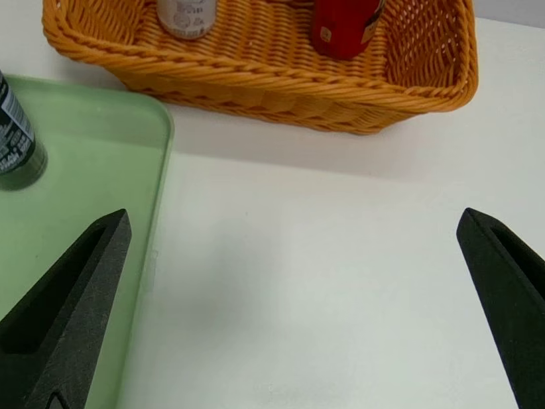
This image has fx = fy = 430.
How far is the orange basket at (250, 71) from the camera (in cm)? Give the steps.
Physical size: about 25.3 cm
Edge pixels: (102, 66), (477, 66)
Size in pixels = 477 - 102 = 375 px
Distance from the camera = focal length * physical size / size in pixels = 430 * 25.3 / 375 = 29.0 cm
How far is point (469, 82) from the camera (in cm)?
29.2
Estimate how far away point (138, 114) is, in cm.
35.5
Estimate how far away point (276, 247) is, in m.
0.33
